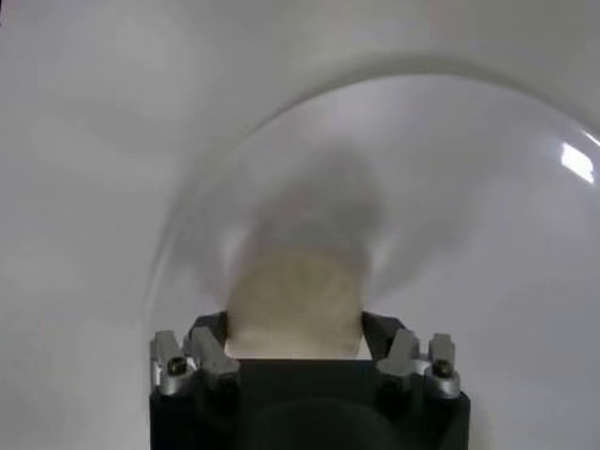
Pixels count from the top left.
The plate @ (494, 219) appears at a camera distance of 250 mm.
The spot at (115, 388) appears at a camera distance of 243 mm.
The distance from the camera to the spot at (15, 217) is 239 mm.
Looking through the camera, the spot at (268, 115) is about 248 mm away.
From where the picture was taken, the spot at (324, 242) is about 247 mm away.
